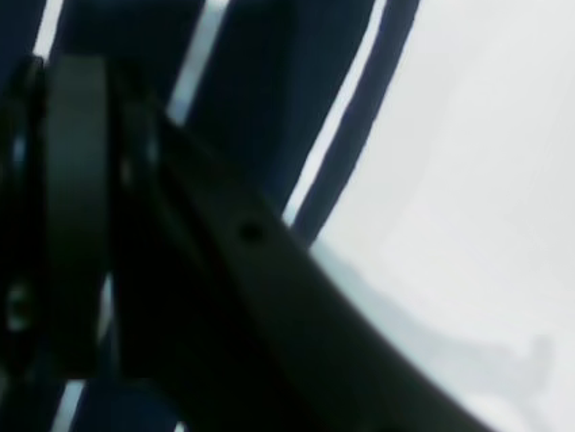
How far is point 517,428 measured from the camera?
19.7 cm

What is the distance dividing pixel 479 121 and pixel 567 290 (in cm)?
4.3

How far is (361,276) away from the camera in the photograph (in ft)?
0.618

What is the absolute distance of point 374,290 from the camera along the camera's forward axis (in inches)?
7.45

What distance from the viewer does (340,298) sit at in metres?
0.076

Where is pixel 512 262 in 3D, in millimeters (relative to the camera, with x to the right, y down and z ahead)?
(47, 10, 185)

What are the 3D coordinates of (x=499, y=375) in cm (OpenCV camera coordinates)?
(4.7, 3.7, 19.3)

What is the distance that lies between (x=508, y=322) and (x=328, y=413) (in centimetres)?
13.5

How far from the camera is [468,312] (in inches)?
7.45

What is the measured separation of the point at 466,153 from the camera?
0.584 ft

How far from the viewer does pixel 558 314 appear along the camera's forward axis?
0.616ft

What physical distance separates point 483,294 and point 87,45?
0.349 feet

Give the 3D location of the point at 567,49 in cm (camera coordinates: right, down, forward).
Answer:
(5.5, -3.5, 17.0)

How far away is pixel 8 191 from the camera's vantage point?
0.272 ft

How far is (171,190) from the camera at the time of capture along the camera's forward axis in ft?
0.289
